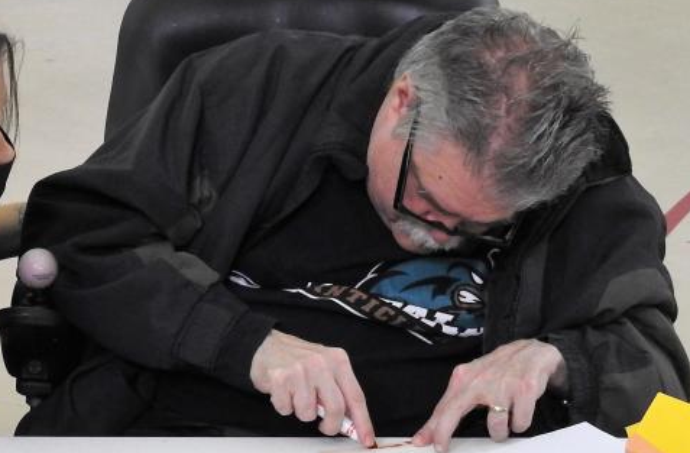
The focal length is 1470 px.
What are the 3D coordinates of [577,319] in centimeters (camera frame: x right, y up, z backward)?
(29, -12, -186)

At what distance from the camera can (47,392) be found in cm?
198

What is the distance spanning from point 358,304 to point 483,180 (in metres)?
0.31

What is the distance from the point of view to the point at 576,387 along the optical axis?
5.74 ft

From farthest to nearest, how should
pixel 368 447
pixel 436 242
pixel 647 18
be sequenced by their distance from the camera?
pixel 647 18 → pixel 436 242 → pixel 368 447

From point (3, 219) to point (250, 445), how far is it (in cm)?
67

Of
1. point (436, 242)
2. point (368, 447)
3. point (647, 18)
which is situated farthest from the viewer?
point (647, 18)

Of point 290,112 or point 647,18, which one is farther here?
point 647,18

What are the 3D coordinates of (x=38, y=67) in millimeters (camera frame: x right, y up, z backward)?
(-1061, 551, -5064)

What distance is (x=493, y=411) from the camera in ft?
5.39

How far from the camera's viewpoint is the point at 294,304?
202 centimetres

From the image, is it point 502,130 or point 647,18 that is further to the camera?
point 647,18

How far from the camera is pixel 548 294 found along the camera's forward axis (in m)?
1.93

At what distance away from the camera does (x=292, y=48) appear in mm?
2084

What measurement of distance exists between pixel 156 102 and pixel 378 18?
1.40ft

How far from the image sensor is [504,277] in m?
1.94

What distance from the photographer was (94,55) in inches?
205

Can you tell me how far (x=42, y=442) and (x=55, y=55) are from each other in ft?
12.4

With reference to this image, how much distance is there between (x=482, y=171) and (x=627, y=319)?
0.27 m

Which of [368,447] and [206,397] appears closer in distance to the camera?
[368,447]

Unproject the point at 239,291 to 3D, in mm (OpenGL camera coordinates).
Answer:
(-147, -91, -2050)

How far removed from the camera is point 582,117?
1.80 metres

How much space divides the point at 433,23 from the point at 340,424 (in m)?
0.63
